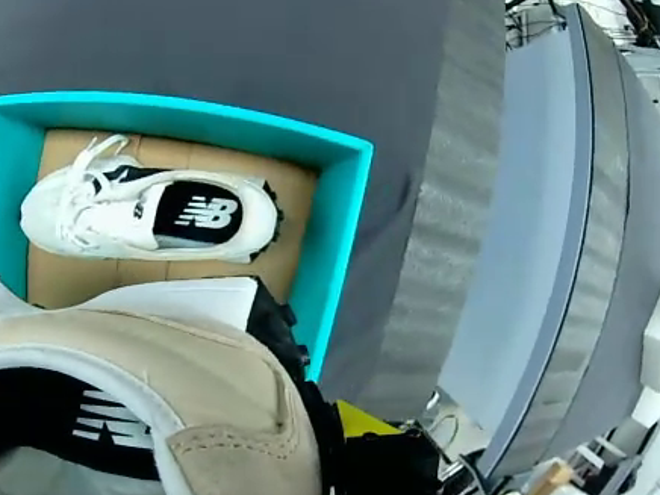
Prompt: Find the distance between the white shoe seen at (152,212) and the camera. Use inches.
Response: 8.4

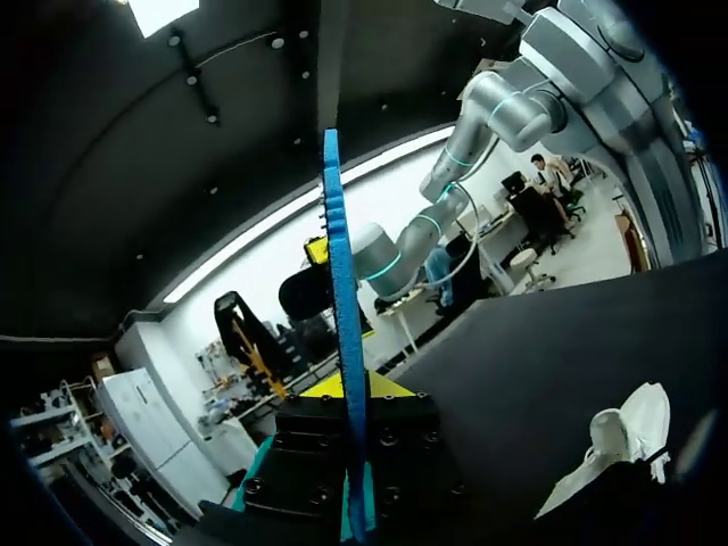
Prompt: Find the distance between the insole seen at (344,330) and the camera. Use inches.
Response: 3.1

